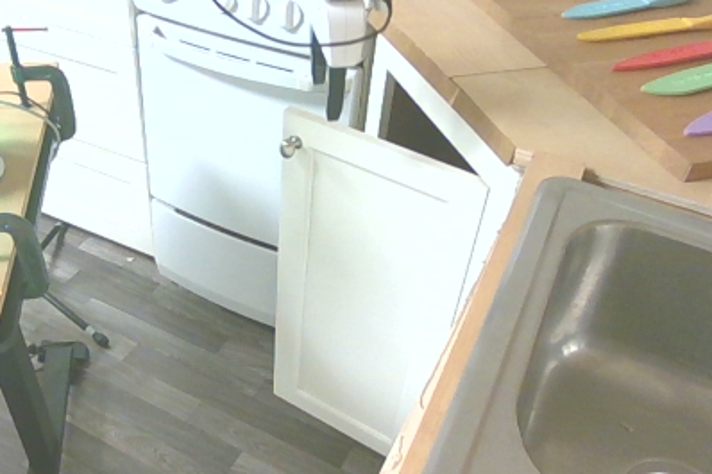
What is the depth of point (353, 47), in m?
0.813
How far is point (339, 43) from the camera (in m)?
0.808
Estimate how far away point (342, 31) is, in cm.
80.1
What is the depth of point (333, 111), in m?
0.922
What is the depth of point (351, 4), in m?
0.795
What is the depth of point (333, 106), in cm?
91.5
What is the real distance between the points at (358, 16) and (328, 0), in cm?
3.9
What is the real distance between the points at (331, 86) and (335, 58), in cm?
7.7
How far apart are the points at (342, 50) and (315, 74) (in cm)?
17.3
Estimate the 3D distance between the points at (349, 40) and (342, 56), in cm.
2.1
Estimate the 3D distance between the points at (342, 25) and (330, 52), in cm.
3.4
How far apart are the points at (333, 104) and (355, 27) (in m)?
0.134
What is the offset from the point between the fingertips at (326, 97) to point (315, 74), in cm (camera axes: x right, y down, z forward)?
-1.4, -3.6, 2.1
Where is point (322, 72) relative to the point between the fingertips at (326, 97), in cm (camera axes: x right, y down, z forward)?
-0.4, -3.8, 2.0
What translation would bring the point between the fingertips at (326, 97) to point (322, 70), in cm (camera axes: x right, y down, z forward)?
-0.4, -4.0, 1.9
